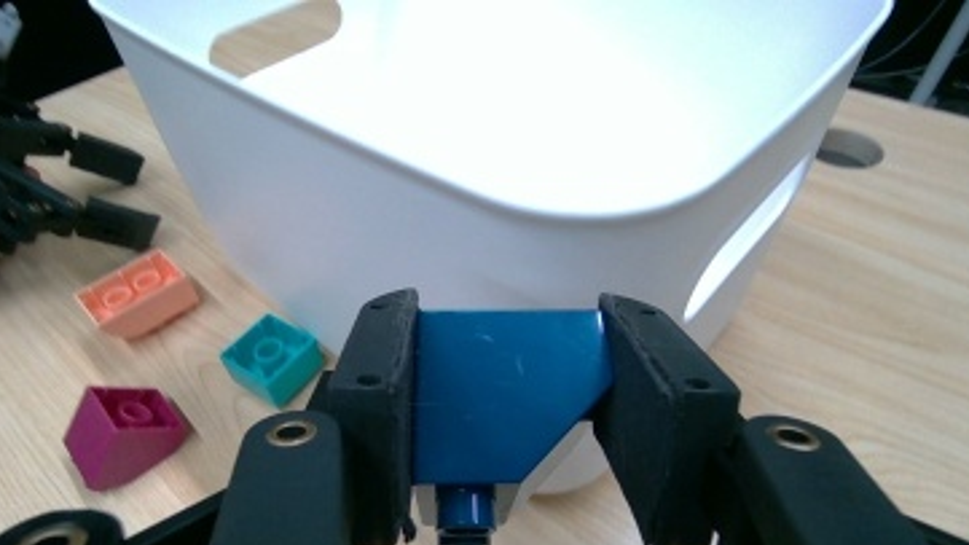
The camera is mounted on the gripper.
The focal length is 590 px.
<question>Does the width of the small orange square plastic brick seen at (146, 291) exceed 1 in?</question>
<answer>yes</answer>
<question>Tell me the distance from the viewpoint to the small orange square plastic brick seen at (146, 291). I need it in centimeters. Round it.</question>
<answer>30 cm</answer>
